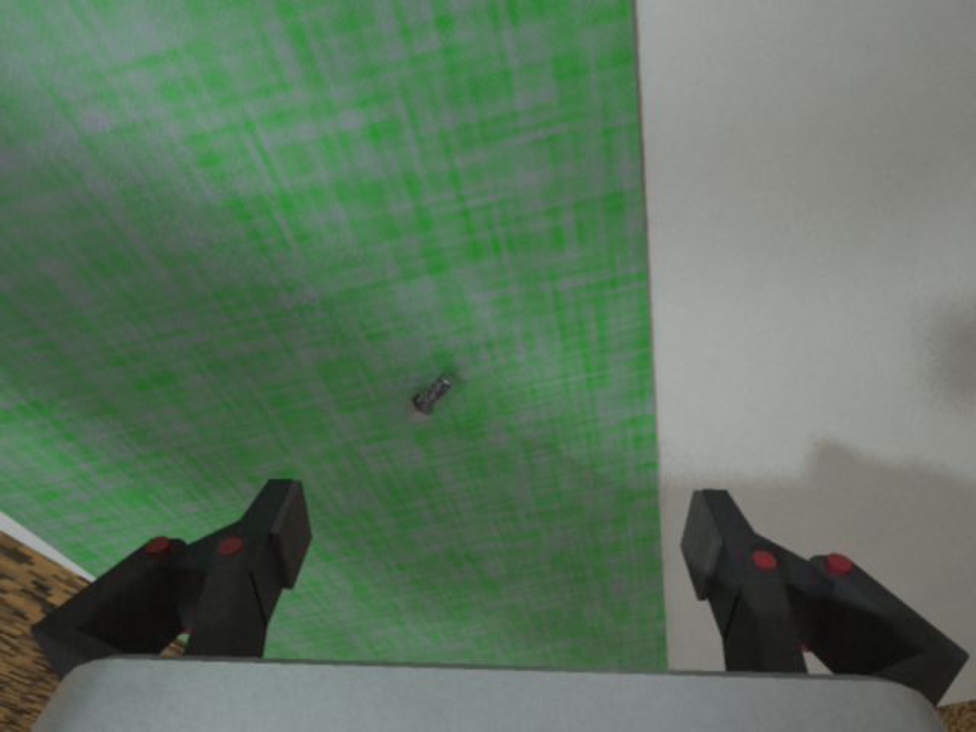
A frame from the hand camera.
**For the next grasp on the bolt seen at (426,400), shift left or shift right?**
left

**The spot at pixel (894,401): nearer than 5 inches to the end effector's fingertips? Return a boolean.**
False

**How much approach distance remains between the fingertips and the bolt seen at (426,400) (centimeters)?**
8.2

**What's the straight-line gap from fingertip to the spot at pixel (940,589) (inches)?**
16.4

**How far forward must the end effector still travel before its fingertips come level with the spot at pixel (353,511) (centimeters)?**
10.2

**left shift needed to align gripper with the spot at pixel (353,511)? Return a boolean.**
True

